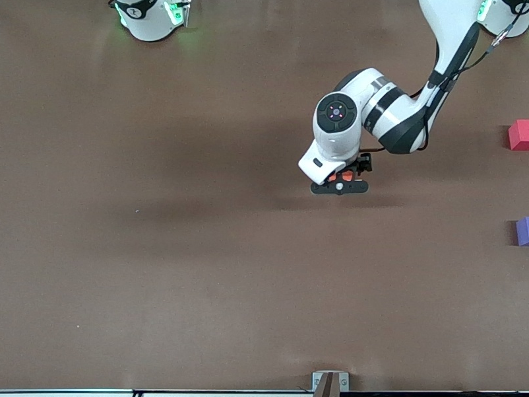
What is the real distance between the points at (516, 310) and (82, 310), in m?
1.018
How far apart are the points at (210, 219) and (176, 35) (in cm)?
58.2
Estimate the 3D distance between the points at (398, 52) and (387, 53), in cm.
3.3
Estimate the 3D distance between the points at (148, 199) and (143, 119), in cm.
23.5
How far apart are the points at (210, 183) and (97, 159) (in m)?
0.317
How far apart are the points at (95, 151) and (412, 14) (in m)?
0.986
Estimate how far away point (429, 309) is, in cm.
101.8
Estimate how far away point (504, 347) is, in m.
0.984
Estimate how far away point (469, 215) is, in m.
1.089
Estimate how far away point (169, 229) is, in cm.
109.4
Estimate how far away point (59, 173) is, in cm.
114.9
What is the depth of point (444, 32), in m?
0.697
